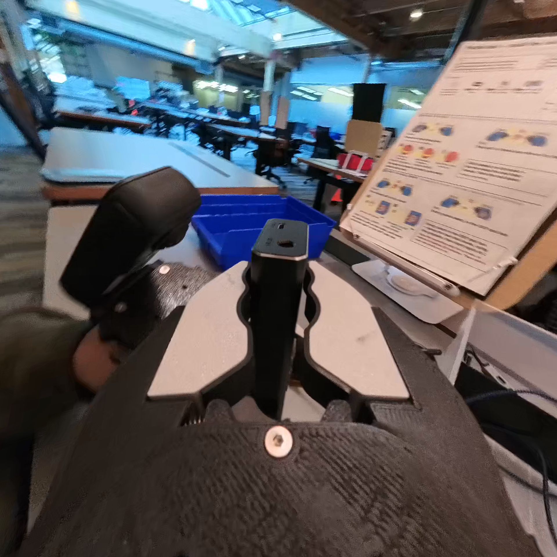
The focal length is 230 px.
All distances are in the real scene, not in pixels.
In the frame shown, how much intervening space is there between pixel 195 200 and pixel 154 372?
3.25 inches

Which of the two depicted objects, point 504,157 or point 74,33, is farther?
point 74,33

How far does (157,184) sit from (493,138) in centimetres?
54.9

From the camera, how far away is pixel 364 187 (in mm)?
525

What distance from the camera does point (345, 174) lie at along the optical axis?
190.5cm

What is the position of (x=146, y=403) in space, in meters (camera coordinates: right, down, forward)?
(-0.034, 0.032, 0.061)

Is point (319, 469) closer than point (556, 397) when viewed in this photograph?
Yes

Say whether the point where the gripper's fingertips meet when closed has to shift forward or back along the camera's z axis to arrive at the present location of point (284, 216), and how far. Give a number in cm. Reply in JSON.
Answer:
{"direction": "forward", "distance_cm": 57.5}

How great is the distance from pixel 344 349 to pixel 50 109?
11.642 feet

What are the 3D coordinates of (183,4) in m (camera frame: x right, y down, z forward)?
(-2.013, -5.781, 4.935)

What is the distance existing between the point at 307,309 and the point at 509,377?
47.9 centimetres

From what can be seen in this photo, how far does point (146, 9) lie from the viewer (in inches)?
186.00

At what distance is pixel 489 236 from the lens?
0.37 m

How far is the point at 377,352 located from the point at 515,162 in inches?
19.77

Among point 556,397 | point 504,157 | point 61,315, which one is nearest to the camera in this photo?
point 61,315

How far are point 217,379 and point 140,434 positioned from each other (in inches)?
0.81

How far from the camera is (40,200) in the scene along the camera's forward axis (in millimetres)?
2222

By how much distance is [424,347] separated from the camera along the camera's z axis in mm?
407

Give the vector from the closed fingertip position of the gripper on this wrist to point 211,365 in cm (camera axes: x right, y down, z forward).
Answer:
(-2.0, 3.4, -7.5)

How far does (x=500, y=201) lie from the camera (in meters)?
0.37

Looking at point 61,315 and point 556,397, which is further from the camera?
point 556,397

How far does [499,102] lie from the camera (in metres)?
0.41

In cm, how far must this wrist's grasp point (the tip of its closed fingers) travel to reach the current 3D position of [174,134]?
607.1

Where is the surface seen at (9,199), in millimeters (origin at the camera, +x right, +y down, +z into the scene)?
(-2456, -725, 2136)

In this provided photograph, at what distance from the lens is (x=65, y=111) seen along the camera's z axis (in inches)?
82.93

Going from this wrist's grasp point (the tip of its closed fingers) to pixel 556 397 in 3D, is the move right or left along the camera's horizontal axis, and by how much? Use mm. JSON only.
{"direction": "right", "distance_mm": 411}

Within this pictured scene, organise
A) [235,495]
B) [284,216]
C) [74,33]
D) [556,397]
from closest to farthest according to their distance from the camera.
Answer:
[235,495] → [556,397] → [284,216] → [74,33]
